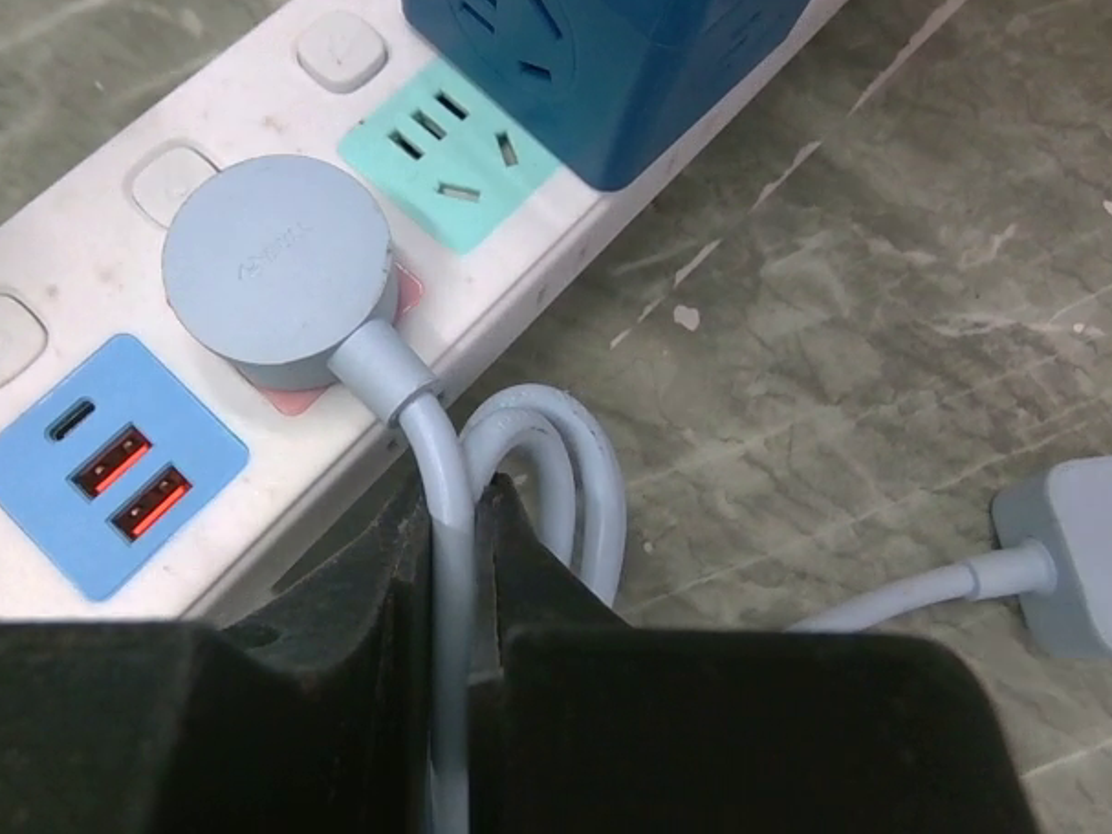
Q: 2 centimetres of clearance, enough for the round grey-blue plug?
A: No.
